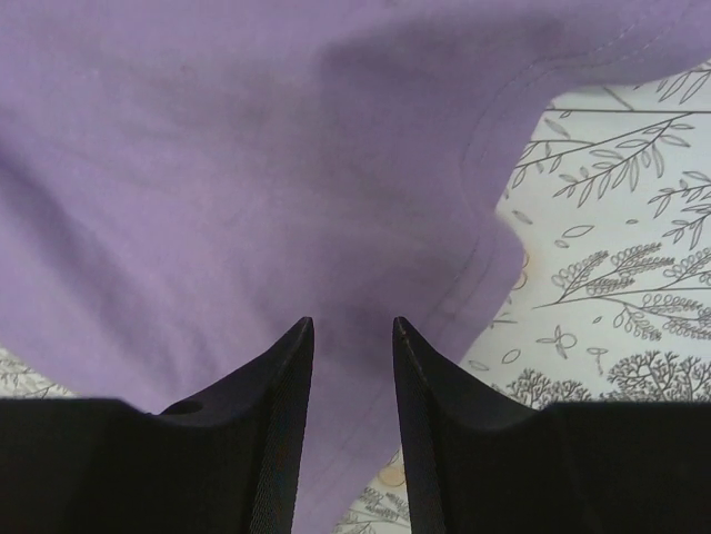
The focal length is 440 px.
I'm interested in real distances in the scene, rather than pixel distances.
The spot at pixel 144,85 lies at a distance from the spot at pixel 614,250 of about 0.17 meters.
How much farther the spot at pixel 353,450 is than the spot at pixel 144,85 from the camera: 0.03 meters.
Measured from the camera, the closer of the spot at pixel 532,130 and the spot at pixel 120,175 is the spot at pixel 532,130.
Looking through the camera, the spot at pixel 410,367 is about 0.10 meters away.
As far as I can tell, the spot at pixel 614,250 is 0.14 meters from the camera.
The photo places the spot at pixel 184,323 at a depth of 0.18 meters.
Between the spot at pixel 120,175 and the spot at pixel 410,367, the distance is 0.13 meters.
